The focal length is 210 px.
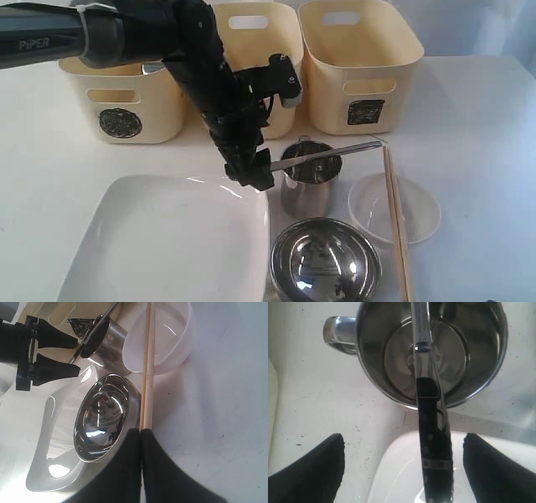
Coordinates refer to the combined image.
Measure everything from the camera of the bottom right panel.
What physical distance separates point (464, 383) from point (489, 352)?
56 mm

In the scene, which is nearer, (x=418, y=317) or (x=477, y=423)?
(x=418, y=317)

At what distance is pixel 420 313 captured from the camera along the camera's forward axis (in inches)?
4.25

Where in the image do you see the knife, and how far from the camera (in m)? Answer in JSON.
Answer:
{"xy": [432, 428], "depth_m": 0.102}

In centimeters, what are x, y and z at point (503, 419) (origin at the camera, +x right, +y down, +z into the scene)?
(9.1, 2.3, 18.4)

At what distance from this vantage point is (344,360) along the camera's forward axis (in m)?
0.19

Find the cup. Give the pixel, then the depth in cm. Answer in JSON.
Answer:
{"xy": [393, 356], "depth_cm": 18.9}

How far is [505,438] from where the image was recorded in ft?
0.60

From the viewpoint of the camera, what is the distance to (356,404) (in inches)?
7.58

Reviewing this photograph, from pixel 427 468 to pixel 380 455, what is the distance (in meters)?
0.10

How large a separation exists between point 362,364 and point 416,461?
11.1 centimetres

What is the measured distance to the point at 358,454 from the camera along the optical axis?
19.2 centimetres

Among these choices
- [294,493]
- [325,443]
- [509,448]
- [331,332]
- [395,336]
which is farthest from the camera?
[395,336]

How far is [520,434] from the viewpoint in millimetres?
182

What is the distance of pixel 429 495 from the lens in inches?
4.05

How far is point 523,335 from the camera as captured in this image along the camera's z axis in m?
0.18

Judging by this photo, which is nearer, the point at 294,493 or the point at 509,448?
the point at 294,493

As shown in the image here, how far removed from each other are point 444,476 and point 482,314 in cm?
9.6

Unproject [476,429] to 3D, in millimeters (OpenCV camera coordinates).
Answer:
(68, 32, 186)
